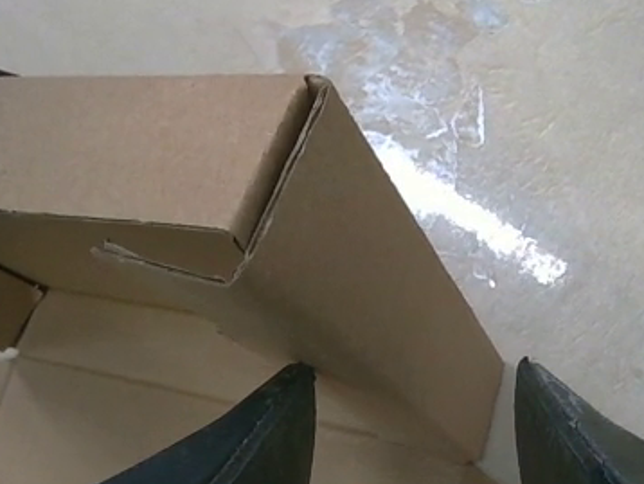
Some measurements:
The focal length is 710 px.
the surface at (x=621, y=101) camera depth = 21 centimeters
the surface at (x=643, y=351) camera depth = 19 centimeters
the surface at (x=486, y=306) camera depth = 21 centimeters
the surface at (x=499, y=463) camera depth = 20 centimeters
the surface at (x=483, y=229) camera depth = 22 centimeters
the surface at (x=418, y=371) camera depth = 15 centimeters
